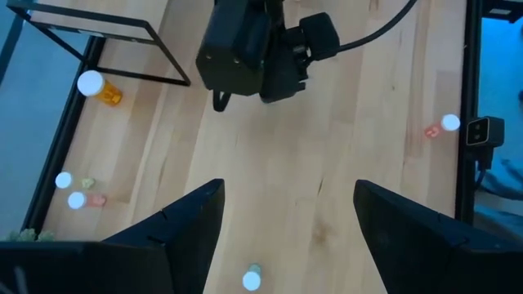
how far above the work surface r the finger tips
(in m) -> The fingertips are 0.362 meters off the work surface.
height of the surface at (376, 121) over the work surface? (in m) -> Measured up from the work surface, the surface at (376, 121) is at 0.000 meters.
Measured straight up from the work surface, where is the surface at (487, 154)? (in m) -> The surface at (487, 154) is 0.038 meters above the work surface.
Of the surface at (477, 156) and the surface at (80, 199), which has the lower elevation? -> The one that's lower is the surface at (477, 156).
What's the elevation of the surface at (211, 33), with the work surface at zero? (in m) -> Measured up from the work surface, the surface at (211, 33) is at 0.293 meters.
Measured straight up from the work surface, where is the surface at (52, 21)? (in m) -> Relative to the work surface, the height of the surface at (52, 21) is 0.160 meters.
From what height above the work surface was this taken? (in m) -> The camera is 0.473 meters above the work surface.
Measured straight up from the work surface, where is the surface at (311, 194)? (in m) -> The surface at (311, 194) is 0.000 meters above the work surface.
